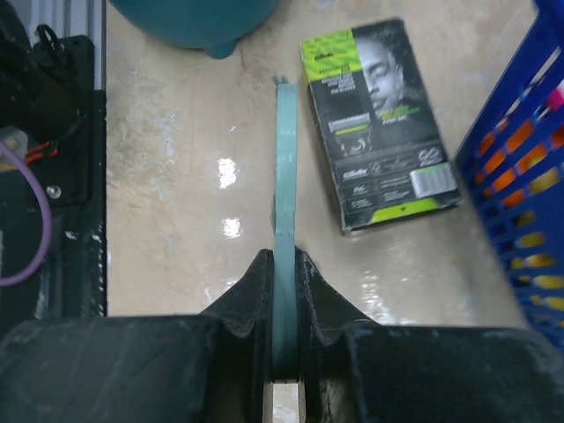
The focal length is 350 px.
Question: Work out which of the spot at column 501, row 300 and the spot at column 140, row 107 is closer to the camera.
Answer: The spot at column 501, row 300.

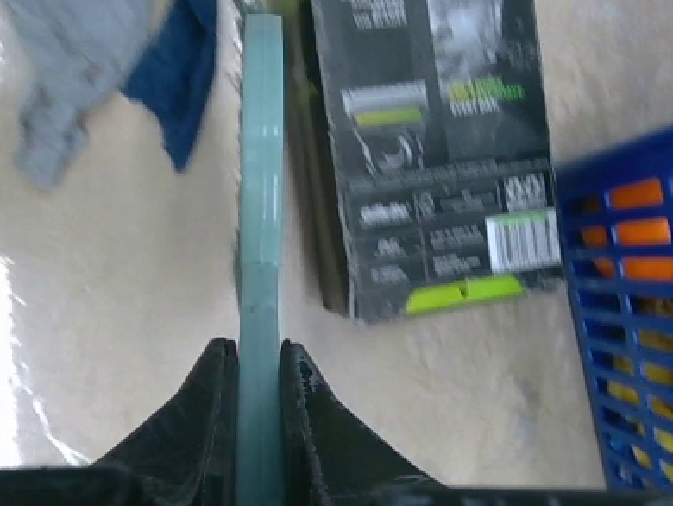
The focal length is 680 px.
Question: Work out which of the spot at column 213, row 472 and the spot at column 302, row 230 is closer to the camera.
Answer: The spot at column 213, row 472.

